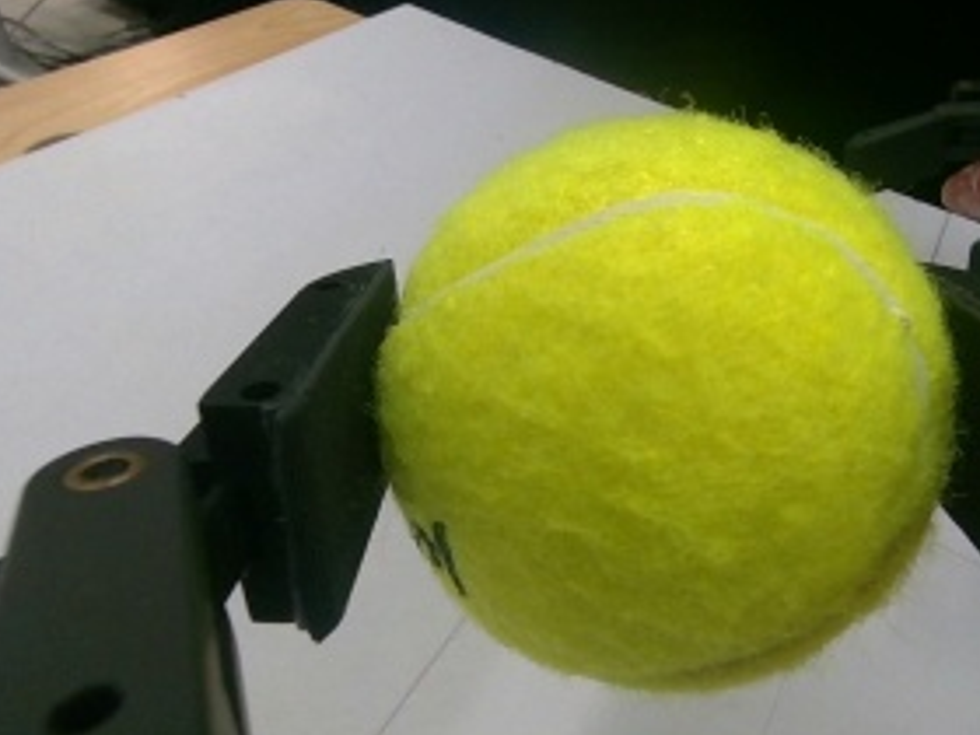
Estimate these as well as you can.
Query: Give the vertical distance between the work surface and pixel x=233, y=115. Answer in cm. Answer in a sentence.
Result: Its height is 0.0 cm.
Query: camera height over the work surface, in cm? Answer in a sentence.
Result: It's 21.0 cm up.
